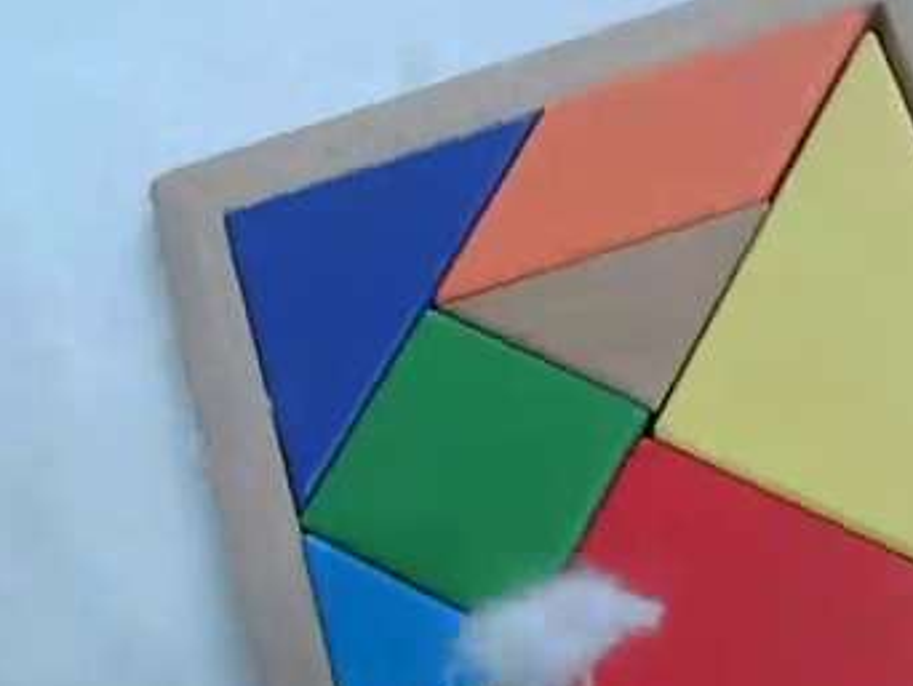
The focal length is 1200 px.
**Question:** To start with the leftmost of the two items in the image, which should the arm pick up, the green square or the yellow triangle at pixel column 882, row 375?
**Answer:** The green square

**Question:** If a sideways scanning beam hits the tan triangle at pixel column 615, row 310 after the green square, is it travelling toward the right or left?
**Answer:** Right

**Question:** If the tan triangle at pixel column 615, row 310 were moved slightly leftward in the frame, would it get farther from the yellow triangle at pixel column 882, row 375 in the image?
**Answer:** Yes

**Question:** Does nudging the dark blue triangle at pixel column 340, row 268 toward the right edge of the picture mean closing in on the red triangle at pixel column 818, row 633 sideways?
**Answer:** Yes

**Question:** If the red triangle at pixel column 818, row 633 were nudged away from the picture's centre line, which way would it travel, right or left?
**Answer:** Right

